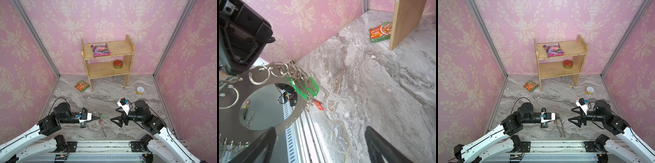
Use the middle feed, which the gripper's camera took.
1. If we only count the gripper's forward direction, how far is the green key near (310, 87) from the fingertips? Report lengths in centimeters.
About 6.1 centimeters, forward only.
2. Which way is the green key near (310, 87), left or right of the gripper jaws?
Confirmed: left.
